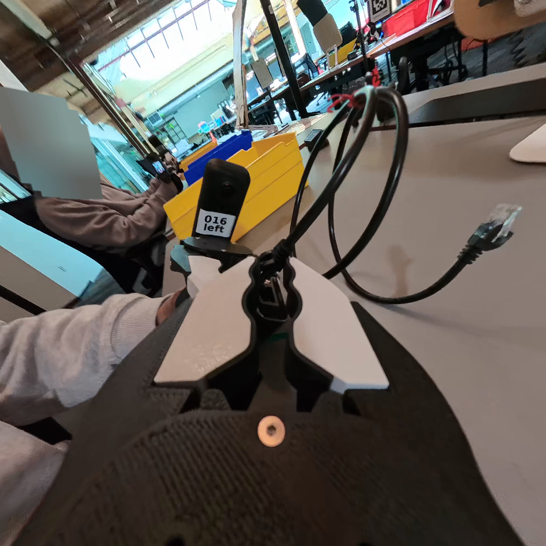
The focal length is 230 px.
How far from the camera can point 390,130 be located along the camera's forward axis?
48.3 centimetres

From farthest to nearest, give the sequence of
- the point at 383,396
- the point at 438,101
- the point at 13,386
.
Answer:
1. the point at 438,101
2. the point at 13,386
3. the point at 383,396

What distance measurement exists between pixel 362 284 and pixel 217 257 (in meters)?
0.15

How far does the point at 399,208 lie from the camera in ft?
0.95

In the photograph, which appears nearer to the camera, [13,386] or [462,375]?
[462,375]

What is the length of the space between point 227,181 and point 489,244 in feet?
0.68

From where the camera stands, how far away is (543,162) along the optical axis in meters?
0.23

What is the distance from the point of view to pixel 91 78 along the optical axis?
466.6 cm

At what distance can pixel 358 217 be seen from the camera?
0.32m

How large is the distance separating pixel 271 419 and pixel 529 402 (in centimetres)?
16.0

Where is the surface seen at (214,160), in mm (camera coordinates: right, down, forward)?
(-56, -108, 221)

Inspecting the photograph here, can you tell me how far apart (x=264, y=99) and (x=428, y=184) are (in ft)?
15.01

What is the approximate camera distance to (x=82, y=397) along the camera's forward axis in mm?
314

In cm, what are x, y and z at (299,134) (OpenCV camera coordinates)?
(10.2, -52.4, 86.5)

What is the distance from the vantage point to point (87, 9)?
4119 mm

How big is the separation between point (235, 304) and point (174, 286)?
395mm

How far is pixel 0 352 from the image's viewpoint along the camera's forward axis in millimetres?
299

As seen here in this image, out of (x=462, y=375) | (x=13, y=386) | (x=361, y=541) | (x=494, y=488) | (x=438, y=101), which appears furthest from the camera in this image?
(x=438, y=101)

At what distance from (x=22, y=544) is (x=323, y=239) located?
31.8 cm

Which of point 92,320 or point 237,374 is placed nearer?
point 237,374

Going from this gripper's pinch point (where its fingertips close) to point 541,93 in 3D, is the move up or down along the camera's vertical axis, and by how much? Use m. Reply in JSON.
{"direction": "up", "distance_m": 0.243}

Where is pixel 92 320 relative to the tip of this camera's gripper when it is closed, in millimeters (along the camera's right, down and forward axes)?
(-230, 68, 147)

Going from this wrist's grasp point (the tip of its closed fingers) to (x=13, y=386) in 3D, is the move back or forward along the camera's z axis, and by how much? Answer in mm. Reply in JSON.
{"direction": "forward", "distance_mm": 147}

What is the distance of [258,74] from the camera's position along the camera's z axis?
322.6 cm

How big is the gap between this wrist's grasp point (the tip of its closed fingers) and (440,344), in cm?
13.4

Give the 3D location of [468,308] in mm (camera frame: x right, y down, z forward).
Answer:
(146, 26, 171)

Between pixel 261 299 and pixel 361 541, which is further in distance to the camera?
pixel 261 299
